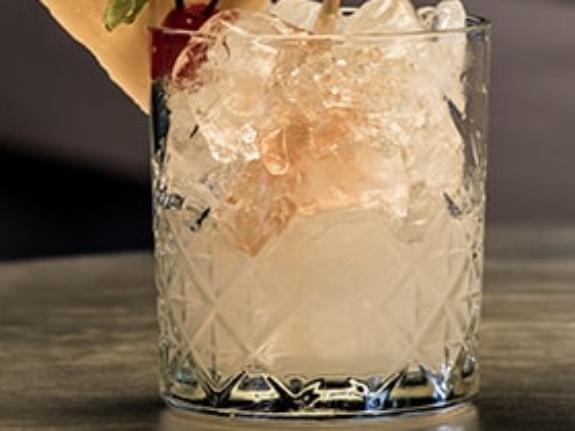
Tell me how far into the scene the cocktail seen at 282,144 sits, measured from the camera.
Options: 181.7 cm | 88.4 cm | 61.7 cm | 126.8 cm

88.4 cm

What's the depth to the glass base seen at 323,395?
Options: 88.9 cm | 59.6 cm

88.9 cm

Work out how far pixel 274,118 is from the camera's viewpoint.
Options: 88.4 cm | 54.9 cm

88.4 cm

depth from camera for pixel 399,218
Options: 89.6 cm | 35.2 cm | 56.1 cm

89.6 cm

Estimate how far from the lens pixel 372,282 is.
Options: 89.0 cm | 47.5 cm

89.0 cm

